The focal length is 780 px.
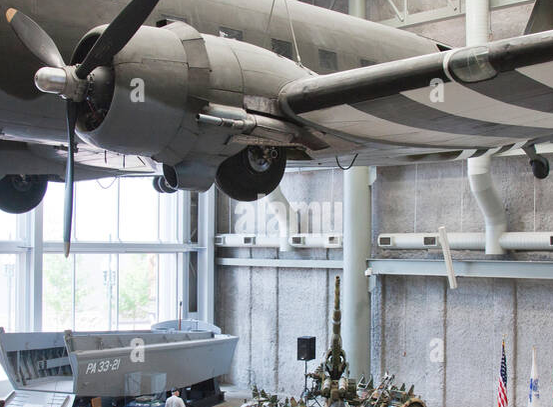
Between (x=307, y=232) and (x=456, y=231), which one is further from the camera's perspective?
(x=307, y=232)

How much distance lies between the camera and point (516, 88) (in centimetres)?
788

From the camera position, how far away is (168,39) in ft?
26.4

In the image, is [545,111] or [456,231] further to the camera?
[456,231]

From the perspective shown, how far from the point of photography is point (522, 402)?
1937cm

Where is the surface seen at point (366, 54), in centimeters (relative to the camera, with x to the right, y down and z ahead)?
(139, -226, 1212)

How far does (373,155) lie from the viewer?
11.6 m

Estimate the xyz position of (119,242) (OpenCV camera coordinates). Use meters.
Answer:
(-5.24, 1.34, 26.00)

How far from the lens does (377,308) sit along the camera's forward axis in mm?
22665

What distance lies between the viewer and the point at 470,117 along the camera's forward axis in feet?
29.6

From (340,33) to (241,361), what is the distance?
17310 mm

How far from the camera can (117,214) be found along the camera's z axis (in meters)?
26.4

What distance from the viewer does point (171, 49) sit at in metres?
7.97

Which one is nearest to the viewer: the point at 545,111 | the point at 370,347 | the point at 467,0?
the point at 545,111

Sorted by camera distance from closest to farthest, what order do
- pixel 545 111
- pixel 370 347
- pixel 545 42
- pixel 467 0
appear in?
pixel 545 42, pixel 545 111, pixel 467 0, pixel 370 347

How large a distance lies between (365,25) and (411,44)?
1026 mm

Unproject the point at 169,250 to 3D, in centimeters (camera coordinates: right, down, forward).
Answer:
(-374, 168, 2719)

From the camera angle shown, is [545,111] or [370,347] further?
[370,347]

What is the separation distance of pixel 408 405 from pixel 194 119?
39.6 feet

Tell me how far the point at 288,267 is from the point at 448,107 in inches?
686

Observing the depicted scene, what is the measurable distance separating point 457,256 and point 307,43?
11.0m

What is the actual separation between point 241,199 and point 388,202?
557 inches

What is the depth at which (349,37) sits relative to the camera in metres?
12.0
